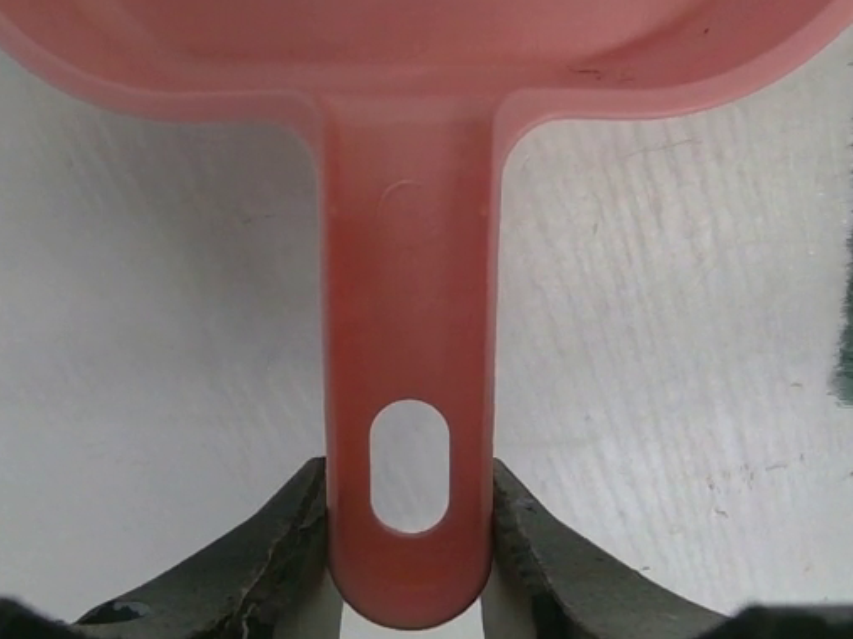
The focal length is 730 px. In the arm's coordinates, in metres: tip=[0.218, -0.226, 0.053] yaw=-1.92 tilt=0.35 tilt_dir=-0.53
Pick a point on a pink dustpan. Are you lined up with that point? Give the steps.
Pink dustpan: at (253, 49)
Spot straight below the gripper: (410, 476)
Offset right in the picture: about -0.027 m
Offset up in the picture: about 0.077 m
Picture right, in the arm's axes = (cos(yaw), sin(yaw)) = (cos(-1.92), sin(-1.92)) = (-0.342, -0.940)
Picture up, in the arm's axes = (-sin(yaw), cos(yaw)) = (0.940, -0.342)
Move = offset right * picture right + offset up * picture up = -0.027 * (-0.342, -0.940) + 0.077 * (0.940, -0.342) = (0.082, -0.001) m
Goal = tip + move = (0.218, -0.226) + (0.082, -0.001) = (0.300, -0.227) m
Length of the move = sqrt(0.082^2 + (-0.001)^2) = 0.082 m
Lined up (within 0.02 m)? 0.082 >= 0.02, so no
